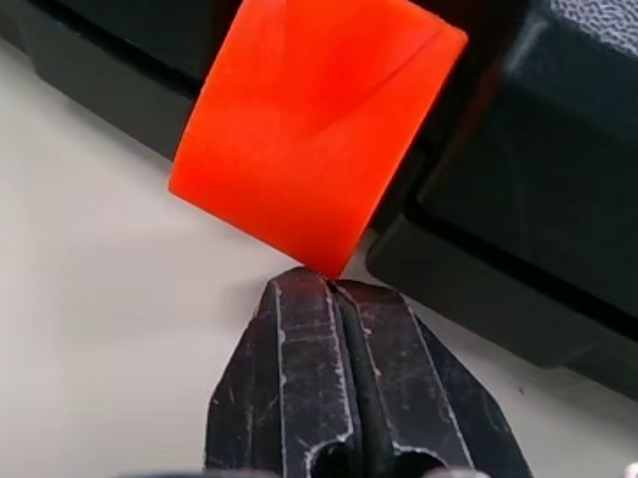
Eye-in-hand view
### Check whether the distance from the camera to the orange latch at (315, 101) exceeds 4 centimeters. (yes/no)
Yes.

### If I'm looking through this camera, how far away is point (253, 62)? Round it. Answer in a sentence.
In this image, the depth of point (253, 62) is roughly 8 centimeters.

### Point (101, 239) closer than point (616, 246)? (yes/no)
No.

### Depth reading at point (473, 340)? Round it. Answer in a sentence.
From the look of it, point (473, 340) is 13 centimeters from the camera.

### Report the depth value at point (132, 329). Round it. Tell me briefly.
The camera sees point (132, 329) at a depth of 12 centimeters.

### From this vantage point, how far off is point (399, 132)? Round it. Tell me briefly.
The scene depth at point (399, 132) is 8 centimeters.

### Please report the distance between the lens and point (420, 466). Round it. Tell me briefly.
The camera's distance to point (420, 466) comes out to 6 centimeters.

